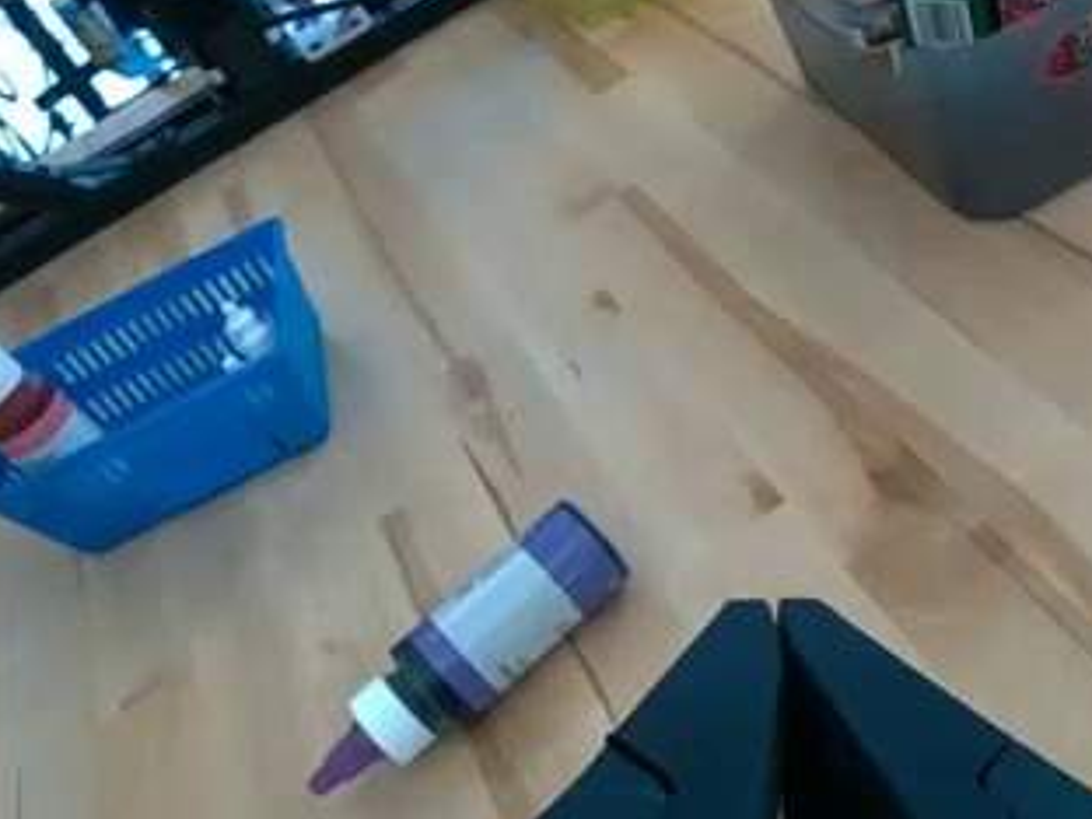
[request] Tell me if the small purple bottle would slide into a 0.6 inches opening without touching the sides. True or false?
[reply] false
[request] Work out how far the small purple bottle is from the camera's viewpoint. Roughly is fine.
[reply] 14 inches
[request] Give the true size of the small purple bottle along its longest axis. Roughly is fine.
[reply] 5 inches
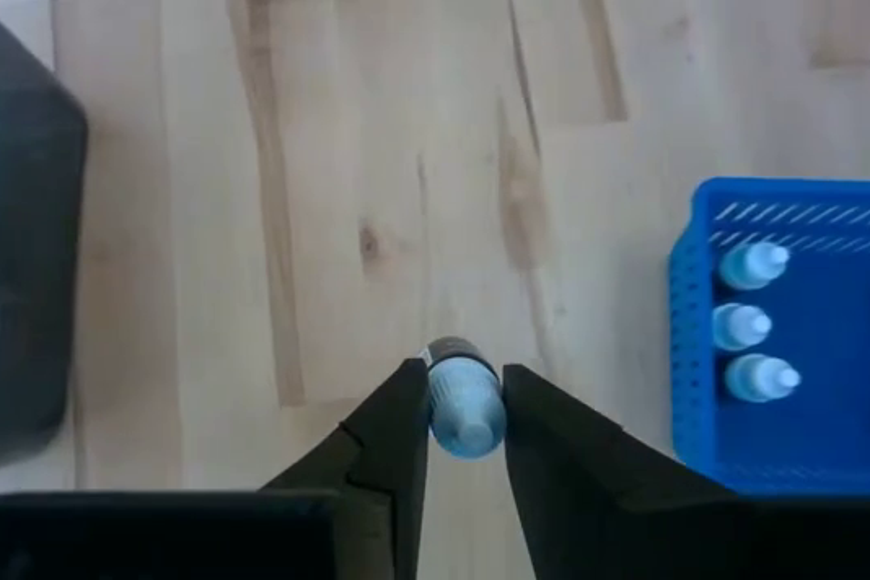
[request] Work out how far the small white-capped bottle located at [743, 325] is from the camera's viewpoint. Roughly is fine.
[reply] 7 inches
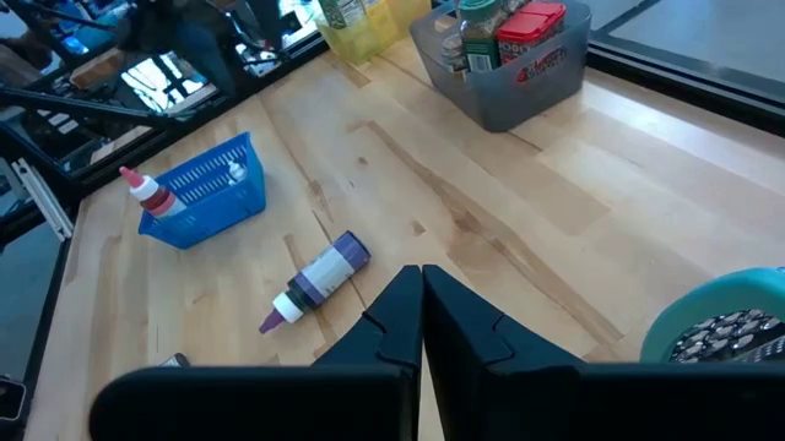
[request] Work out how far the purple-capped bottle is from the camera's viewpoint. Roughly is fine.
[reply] 14 inches
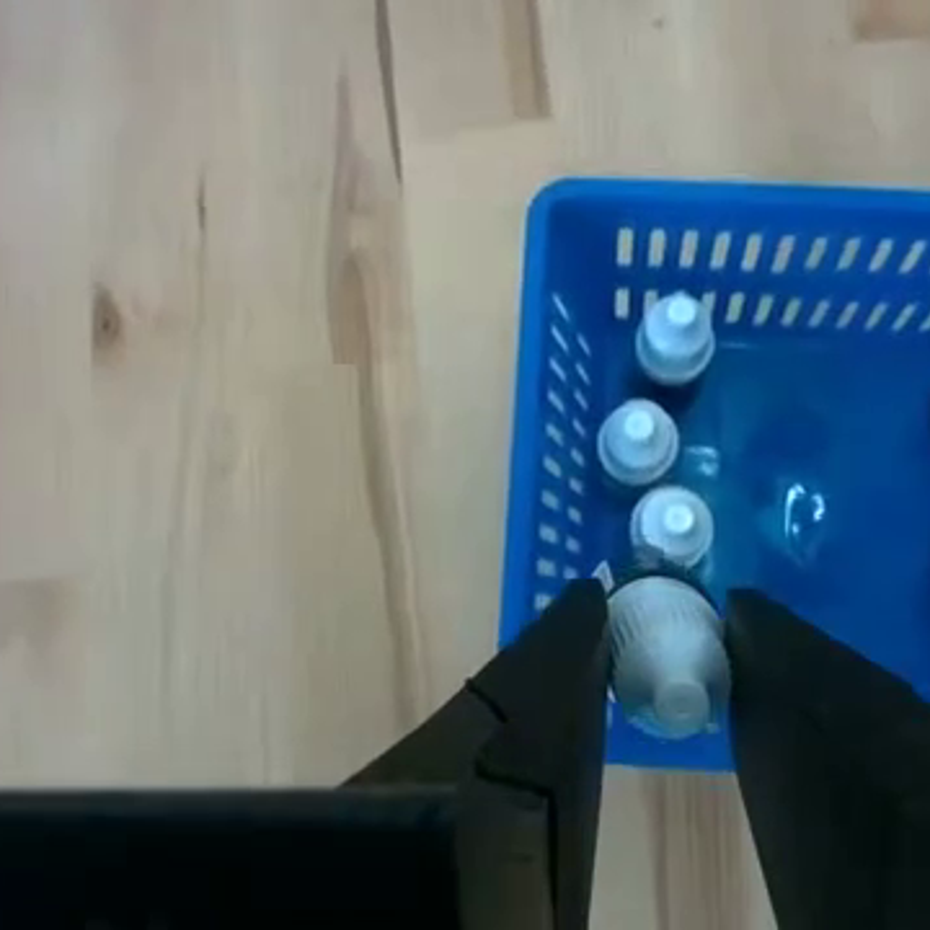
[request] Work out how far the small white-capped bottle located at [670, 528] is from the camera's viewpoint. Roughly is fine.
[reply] 7 inches
